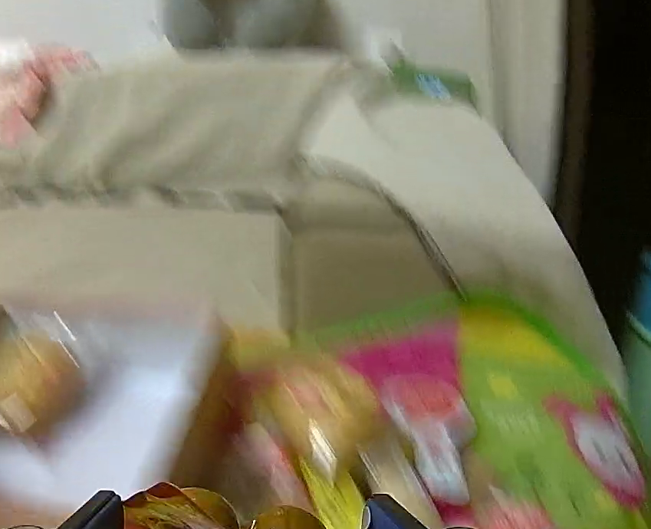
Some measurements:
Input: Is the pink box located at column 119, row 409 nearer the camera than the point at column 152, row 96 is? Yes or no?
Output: yes
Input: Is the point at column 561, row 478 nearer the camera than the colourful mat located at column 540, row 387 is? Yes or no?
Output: yes
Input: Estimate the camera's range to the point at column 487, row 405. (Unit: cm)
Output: Somewhere near 42.2 centimeters.
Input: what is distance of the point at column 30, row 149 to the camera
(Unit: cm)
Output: About 108.8 centimeters.
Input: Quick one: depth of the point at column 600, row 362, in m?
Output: It's 0.473 meters away.
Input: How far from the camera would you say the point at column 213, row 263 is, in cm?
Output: The camera is 80.2 centimeters from the point at column 213, row 263.
